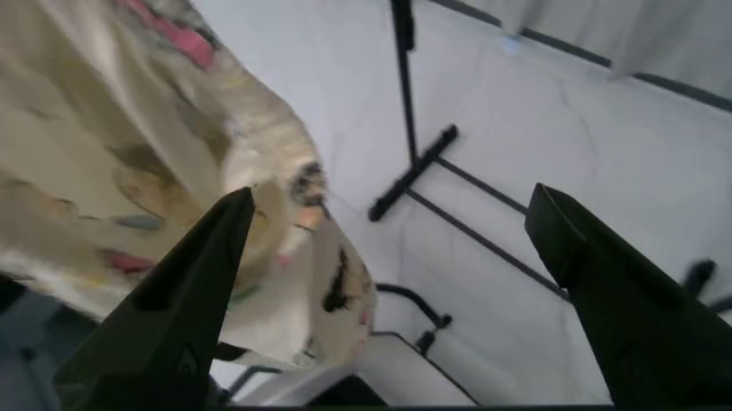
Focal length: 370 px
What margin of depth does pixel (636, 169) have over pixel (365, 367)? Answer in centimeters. Depth difference is 36.5 centimeters.
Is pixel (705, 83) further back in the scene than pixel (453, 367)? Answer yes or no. Yes
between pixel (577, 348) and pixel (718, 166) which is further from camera I think pixel (718, 166).
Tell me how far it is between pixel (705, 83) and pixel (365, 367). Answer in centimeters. Best guess: 124.5 centimeters.
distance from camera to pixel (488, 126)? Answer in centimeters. Roughly 119.0 centimeters.
